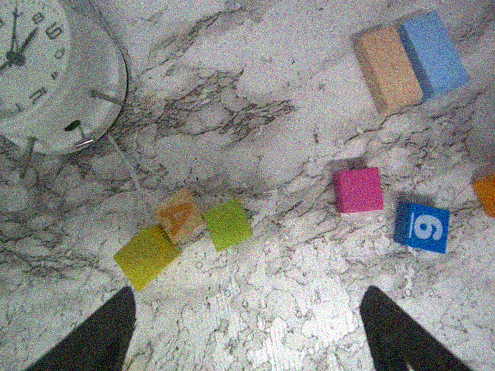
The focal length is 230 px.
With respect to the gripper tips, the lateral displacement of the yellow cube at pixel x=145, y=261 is 2.7 inches left.
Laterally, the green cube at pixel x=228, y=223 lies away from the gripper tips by 0.5 inches left.
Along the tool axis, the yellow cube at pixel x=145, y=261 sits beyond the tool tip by 2.3 inches.
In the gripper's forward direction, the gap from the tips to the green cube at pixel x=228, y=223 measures 3.1 inches.
